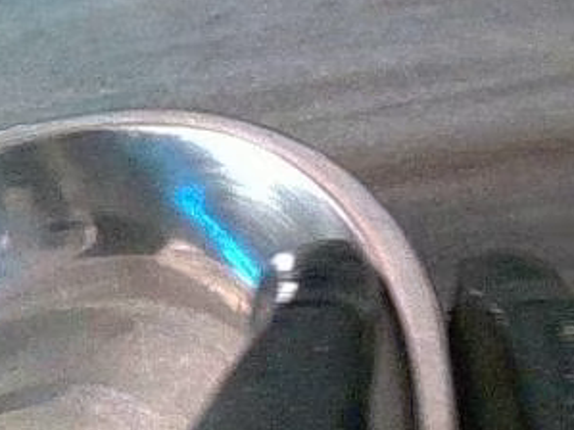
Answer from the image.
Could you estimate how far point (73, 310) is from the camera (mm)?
168 millimetres
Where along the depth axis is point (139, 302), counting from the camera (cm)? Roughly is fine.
16 centimetres
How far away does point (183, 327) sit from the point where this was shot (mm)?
154 millimetres
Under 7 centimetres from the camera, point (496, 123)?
no
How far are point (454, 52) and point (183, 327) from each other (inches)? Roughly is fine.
3 inches
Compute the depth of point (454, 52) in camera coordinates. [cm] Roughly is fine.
17 centimetres
